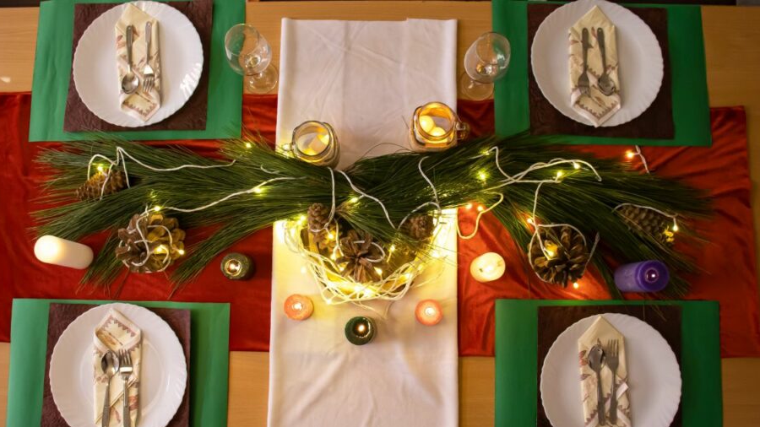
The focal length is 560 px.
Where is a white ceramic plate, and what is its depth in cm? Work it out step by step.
Pixel: (152, 375)
Opposite edges: (50, 376), (187, 371)
Size in the image = √((187 − 50)² + (376 − 371)²) = 137 px
Actual size ≈ 27.0 cm
Depth = focal length × actual size ÷ size in the image = 560 × 27.0 ÷ 137 = 110.4 cm
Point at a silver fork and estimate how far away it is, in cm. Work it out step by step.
Pixel: (613, 367)
Opposite edges: (613, 340), (613, 423)
Size in the image = 423 − 340 = 83 px
Actual size ≈ 16.0 cm
Depth = focal length × actual size ÷ size in the image = 560 × 16.0 ÷ 83 = 108.0 cm
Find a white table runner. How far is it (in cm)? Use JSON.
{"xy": [401, 344], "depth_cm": 110.1}
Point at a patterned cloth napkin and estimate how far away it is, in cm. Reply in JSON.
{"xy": [116, 341], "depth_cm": 110.3}
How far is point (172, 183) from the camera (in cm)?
113.0
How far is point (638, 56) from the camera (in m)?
1.158
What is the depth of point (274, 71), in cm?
118.5
